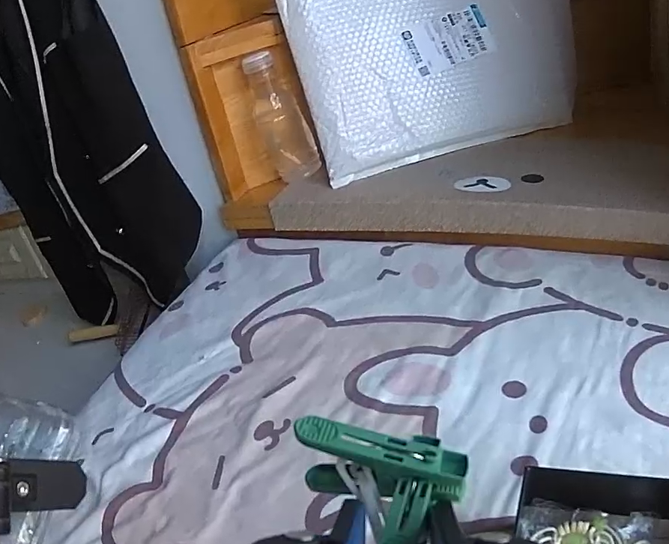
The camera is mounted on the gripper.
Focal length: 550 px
Question: Quick one: depth of point [611, 212], in mm?
Answer: 527 mm

Question: Which is nearer to the camera, would you say: point [105, 396] or point [27, 73]?
Answer: point [105, 396]

Question: Is point [35, 363] set back farther from the camera than point [282, 225]? Reply YES or NO.
Answer: YES

Question: i need the depth for point [598, 132]
Report lengths in mm.
Answer: 708 mm

Question: Range to point [259, 218], in mm?
Answer: 734 mm

